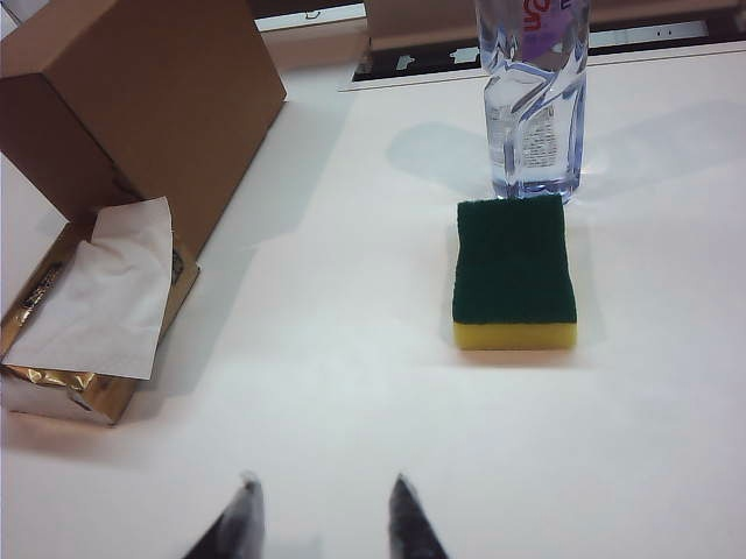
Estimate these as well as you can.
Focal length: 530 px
Q: how far are the fingertips from the gold tissue pack? No need to be exact. Say it as you would aloud.
Thirty centimetres
Compute the depth of the yellow sponge in camera coordinates. No need to be exact. Say it as you would aloud.
Thirty-two centimetres
With 20 centimetres more along my pointing direction, would I still be short of the brown cardboard box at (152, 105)? True or false?
True
gripper has to go right for the yellow sponge? True or false?
True
Which way to the brown cardboard box from the tool tip, left or right?
Left
